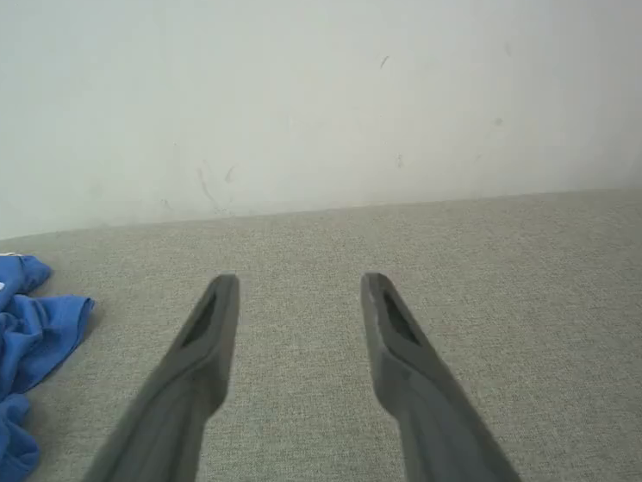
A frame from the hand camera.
Input: Which is farther out, point (34, 416) or point (462, 193)?
1) point (462, 193) 2) point (34, 416)
Output: 1)
Input: Which is farther out, point (449, 208) or point (182, 272)?
1) point (182, 272) 2) point (449, 208)
Output: 2)
Input: Which is farther out, point (528, 10) or point (611, 297)?
1) point (528, 10) 2) point (611, 297)
Output: 1)
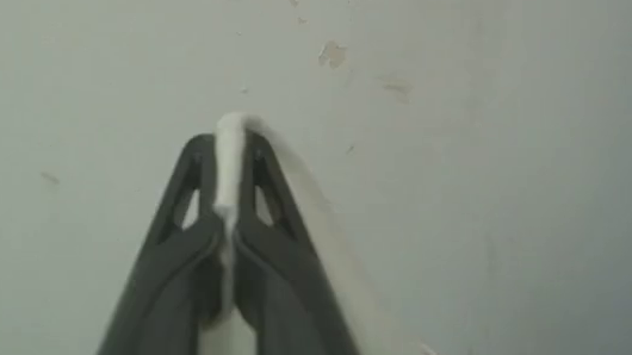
Input: Which is farther out, point (584, 288) or point (60, 186)?
1) point (584, 288) 2) point (60, 186)
Output: 1)
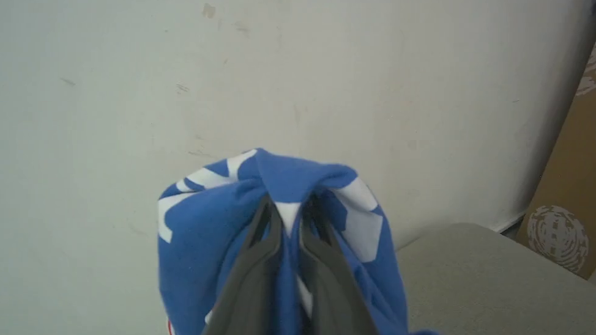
Input: Which is farther out, point (530, 116) or point (452, 139)?
1) point (452, 139) 2) point (530, 116)
Output: 2)
